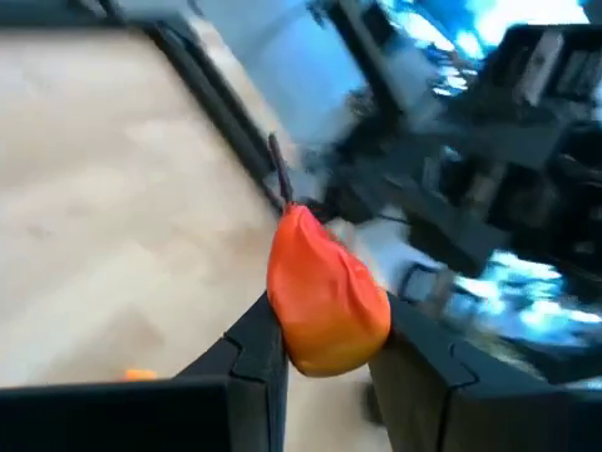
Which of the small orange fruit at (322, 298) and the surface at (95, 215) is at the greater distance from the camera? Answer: surface at (95, 215)
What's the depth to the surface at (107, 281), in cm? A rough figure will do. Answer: 38
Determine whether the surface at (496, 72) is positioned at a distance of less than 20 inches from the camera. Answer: Yes.
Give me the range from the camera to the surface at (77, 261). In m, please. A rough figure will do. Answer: 0.36
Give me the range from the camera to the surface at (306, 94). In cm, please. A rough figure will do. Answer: 306
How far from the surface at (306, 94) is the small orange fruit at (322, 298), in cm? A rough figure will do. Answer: 314
